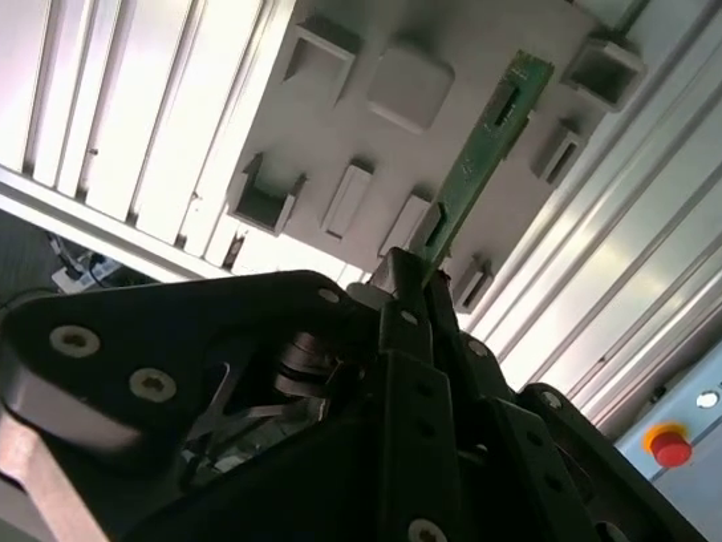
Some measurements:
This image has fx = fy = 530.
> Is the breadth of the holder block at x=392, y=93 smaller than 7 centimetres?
yes
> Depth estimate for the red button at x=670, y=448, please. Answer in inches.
16.7 inches
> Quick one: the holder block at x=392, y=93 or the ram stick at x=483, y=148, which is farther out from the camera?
the holder block
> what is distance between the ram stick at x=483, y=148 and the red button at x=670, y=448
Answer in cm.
37.9 centimetres
